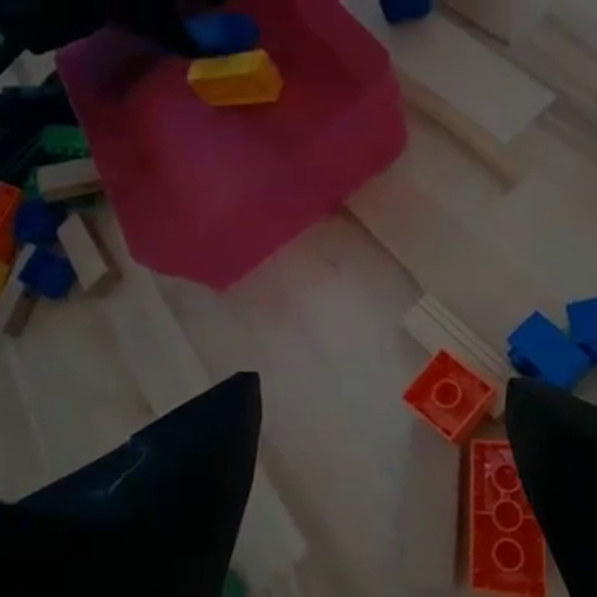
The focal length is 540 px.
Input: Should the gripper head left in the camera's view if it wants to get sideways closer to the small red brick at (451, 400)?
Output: No
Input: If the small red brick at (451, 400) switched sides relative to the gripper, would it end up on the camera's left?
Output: Yes
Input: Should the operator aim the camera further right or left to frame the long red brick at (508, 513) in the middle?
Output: Right
